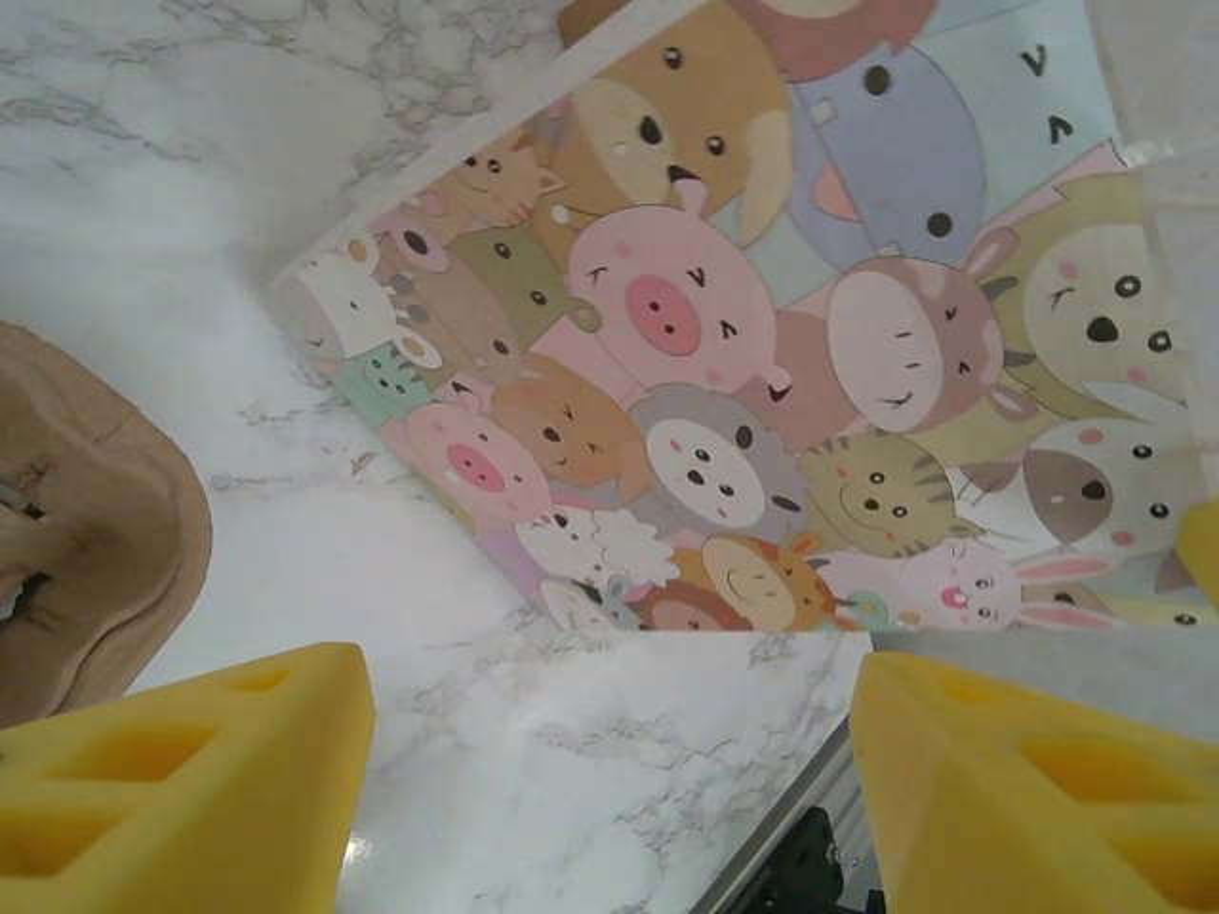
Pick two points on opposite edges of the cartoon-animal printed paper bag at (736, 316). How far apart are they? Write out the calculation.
Actual size ≈ 28.6 cm
Edges: (277, 316), (1166, 316)
Apparent size = 1166 - 277 = 889 px
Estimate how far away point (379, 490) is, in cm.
32.8
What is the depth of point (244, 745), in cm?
6.6
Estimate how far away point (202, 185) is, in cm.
28.8
